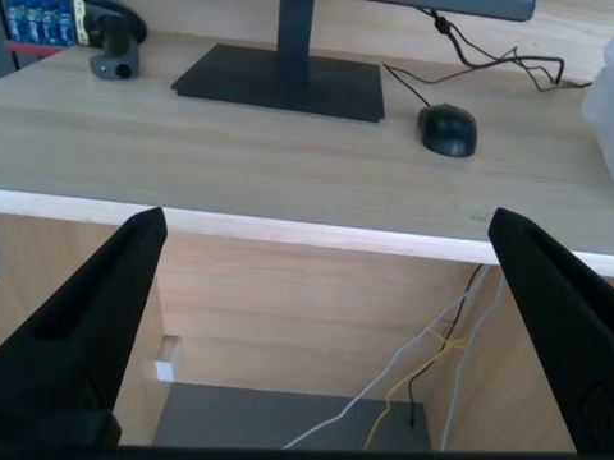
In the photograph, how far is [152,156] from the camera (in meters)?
0.351

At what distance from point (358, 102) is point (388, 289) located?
0.551 m

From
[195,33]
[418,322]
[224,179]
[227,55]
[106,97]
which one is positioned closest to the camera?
[224,179]

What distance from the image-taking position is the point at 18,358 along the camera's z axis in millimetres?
72

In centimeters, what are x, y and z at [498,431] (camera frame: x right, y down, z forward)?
(37.5, 39.6, 82.5)

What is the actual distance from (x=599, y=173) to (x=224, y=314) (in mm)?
798

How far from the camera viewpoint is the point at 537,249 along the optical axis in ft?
0.360

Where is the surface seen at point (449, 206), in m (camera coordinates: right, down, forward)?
(0.110, -0.018, 0.329)

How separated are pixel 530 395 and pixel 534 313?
759 millimetres

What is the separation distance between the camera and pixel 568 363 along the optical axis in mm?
93

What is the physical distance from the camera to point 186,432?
40.90 inches

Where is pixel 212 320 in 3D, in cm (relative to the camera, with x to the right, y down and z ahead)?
(-22.6, 21.8, 100.7)

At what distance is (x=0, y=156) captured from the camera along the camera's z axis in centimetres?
33.0

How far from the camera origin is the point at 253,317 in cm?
99.5

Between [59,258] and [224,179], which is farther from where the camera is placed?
[59,258]

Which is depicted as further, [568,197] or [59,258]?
[59,258]

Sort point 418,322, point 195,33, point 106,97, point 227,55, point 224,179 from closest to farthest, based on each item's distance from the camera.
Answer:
point 224,179 → point 106,97 → point 227,55 → point 195,33 → point 418,322

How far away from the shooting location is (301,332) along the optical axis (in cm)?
102.3

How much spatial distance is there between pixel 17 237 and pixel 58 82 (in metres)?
0.201

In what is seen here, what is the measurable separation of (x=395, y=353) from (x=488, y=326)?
0.258 m

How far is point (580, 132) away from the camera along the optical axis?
1.638 feet

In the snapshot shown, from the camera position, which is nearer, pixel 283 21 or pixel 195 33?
pixel 283 21

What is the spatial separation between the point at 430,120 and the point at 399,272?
1.758ft
